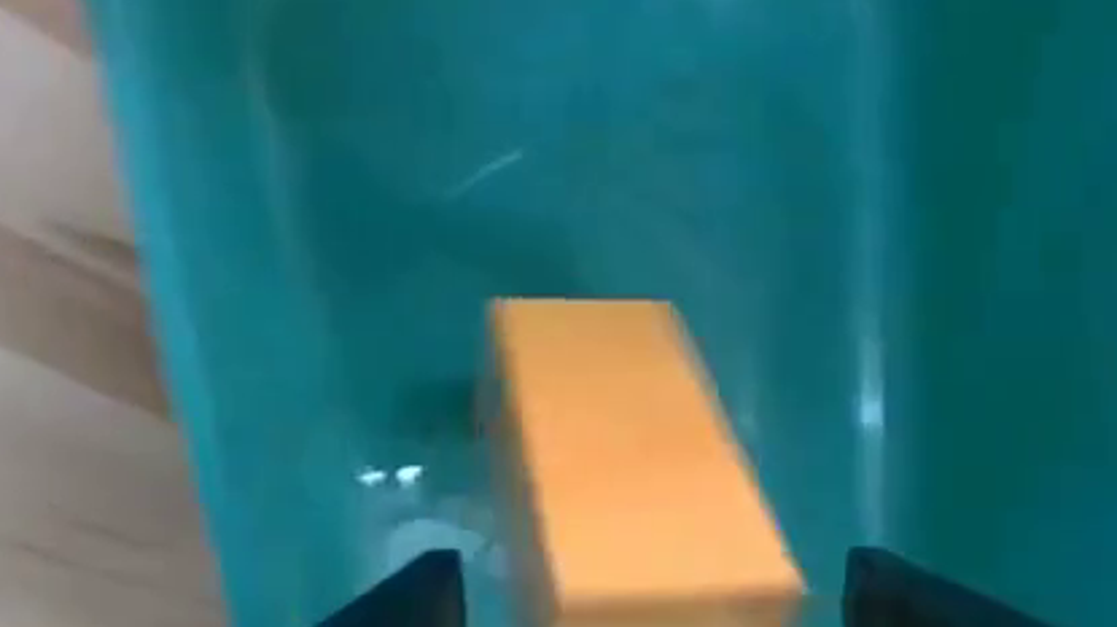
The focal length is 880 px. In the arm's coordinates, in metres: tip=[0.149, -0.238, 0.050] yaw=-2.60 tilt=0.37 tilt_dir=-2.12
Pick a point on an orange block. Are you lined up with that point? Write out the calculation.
Orange block: at (631, 499)
Spot straight below the gripper: (668, 585)
Offset right in the picture ≈ -0.007 m
Offset up in the picture ≈ 0.012 m
Picture right, in the arm's axes = (cos(yaw), sin(yaw)) = (cos(-2.60), sin(-2.60)) = (-0.857, -0.516)
Picture up, in the arm's axes = (-sin(yaw), cos(yaw)) = (0.516, -0.857)
Move = offset right × picture right + offset up × picture up = -0.007 × (-0.857, -0.516) + 0.012 × (0.516, -0.857) = (0.012, -0.007) m
Target = tip + move = (0.149, -0.238) + (0.012, -0.007) = (0.161, -0.245) m
Distance to move = √(0.012² + (-0.007)²) = 0.014 m
Lined up (within 0.02 m)? 0.014 < 0.02, so yes
